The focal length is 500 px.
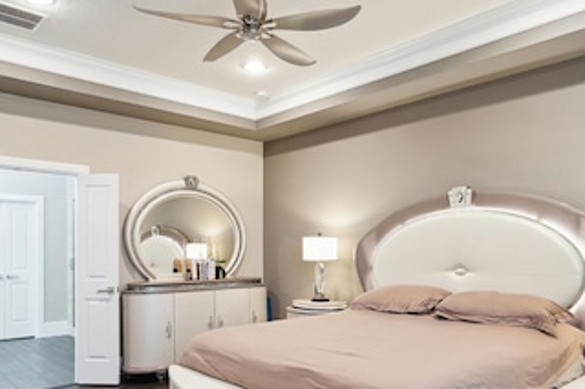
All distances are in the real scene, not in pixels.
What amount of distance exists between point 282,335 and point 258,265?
10.8ft

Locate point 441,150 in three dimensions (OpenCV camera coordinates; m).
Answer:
(1.36, -0.39, 4.60)

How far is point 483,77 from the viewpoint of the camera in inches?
164

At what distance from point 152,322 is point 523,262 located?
345 cm

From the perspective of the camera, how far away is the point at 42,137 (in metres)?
4.85

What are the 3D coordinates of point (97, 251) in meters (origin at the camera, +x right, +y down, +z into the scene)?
(-1.88, 0.57, 4.91)

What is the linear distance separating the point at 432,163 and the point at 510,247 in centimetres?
116

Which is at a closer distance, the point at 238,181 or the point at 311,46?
the point at 311,46

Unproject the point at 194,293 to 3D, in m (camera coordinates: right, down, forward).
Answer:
(-1.02, 1.05, 5.26)

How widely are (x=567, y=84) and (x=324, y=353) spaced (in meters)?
2.78

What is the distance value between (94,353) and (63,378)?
578mm

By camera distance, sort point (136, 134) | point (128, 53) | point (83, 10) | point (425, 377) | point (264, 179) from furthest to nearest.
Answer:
point (264, 179) → point (136, 134) → point (128, 53) → point (83, 10) → point (425, 377)

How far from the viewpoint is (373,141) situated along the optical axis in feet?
17.2

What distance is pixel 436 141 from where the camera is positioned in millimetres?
4654

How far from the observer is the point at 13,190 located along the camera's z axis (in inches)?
302

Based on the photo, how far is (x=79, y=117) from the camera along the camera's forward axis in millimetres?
5087

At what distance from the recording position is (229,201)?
6084 millimetres

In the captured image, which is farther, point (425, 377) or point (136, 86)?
point (136, 86)

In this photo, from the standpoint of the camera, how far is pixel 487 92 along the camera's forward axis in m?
4.29

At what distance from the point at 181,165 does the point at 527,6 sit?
12.4 feet

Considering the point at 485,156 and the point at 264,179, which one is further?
the point at 264,179

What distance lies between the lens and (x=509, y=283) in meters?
3.80

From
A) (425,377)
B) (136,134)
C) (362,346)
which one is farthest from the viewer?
(136,134)
